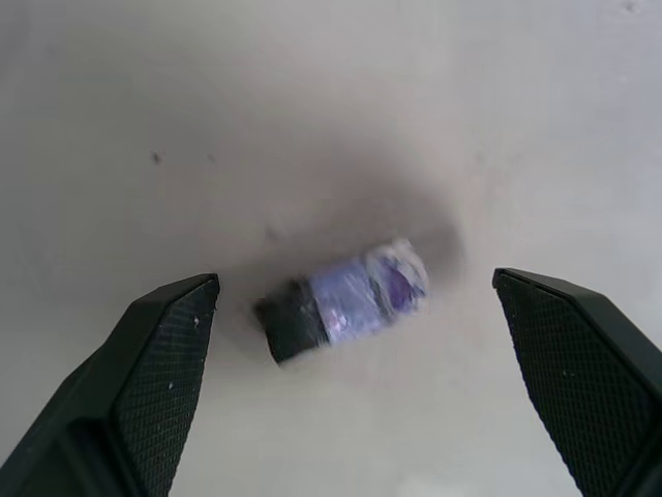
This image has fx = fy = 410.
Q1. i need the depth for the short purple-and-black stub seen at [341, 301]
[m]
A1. 0.100 meters.

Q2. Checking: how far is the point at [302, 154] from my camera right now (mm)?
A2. 105 millimeters.

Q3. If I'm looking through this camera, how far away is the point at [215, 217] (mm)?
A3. 103 millimeters.

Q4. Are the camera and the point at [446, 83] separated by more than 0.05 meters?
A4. Yes.

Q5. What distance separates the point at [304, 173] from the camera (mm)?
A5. 105 millimeters.

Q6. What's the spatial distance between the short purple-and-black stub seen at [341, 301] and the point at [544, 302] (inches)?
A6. 1.7 inches.

